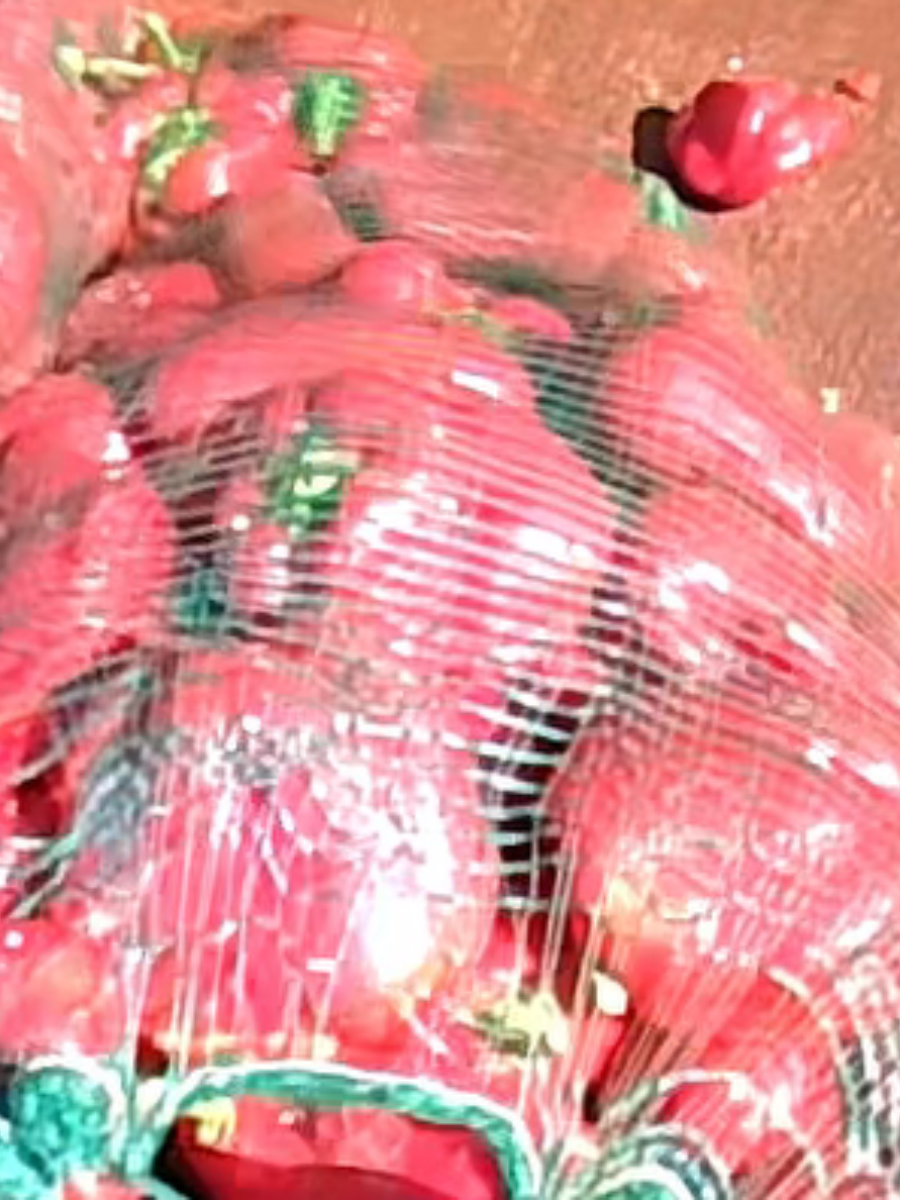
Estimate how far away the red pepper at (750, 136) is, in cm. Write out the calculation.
Endpoints: (684, 196), (853, 90)
True size: about 14.0 cm
Size in pixels = sqrt((853 - 684)^2 + (196 - 90)^2) = 199 px
Focal length: about 1820 px
Distance = focal length * true size / size in pixels = 1820 * 14.0 / 199 = 128.0 cm
